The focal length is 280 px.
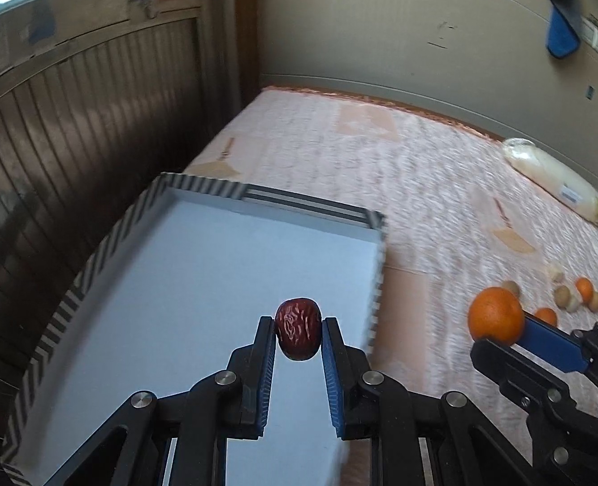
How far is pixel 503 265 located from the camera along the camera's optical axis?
24.4 centimetres

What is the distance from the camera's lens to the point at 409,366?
0.576 ft

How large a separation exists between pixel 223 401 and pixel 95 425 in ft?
0.530

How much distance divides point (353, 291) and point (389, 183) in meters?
0.165

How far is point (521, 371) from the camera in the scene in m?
0.078

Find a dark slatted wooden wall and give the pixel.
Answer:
(53,156)

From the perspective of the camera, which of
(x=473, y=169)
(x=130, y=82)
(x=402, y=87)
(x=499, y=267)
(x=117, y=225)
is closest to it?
(x=117, y=225)

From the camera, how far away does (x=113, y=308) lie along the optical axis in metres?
0.190

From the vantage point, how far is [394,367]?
17.5 cm

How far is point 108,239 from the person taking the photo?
0.656ft

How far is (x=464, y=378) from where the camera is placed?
16.7 cm

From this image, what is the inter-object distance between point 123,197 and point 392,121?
18.25 inches

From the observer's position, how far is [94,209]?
296 mm

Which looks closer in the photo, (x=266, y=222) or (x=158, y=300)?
(x=158, y=300)

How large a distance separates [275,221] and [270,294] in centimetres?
7.8

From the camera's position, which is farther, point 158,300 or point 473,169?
point 473,169

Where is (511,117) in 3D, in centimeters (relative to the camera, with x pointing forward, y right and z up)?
(57.1, 62.4, 38.5)

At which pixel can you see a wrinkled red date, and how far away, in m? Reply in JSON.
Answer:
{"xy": [299, 334], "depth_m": 0.112}

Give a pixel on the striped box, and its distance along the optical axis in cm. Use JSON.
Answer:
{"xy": [192, 183], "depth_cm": 26.1}

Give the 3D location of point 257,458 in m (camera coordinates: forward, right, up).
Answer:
(0.131, -0.026, -0.132)
